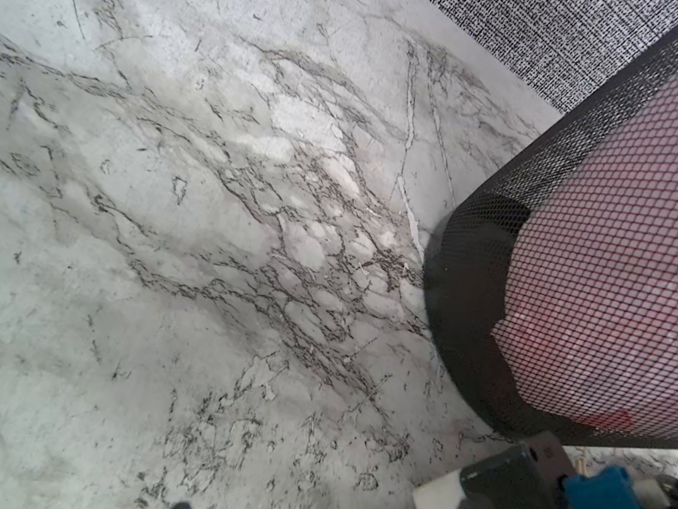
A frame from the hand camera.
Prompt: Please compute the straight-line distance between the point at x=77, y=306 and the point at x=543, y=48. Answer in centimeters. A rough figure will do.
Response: Approximately 54 centimetres

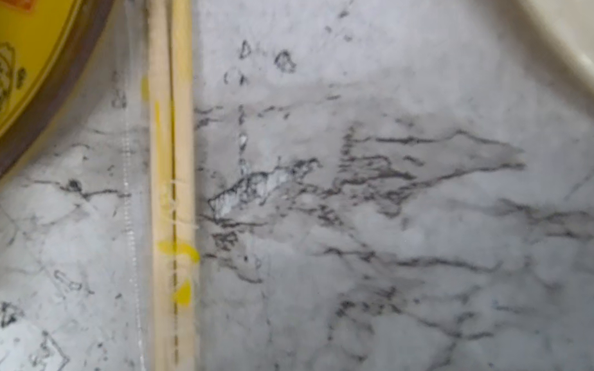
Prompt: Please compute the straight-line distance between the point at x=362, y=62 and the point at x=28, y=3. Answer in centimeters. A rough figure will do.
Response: Approximately 8 centimetres

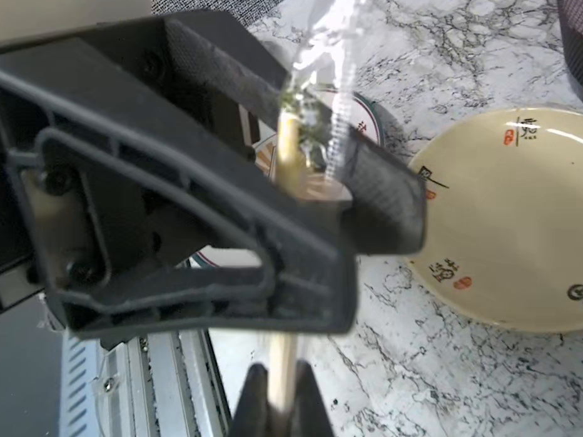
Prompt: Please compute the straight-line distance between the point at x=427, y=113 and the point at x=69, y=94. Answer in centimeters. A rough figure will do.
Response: Approximately 34 centimetres

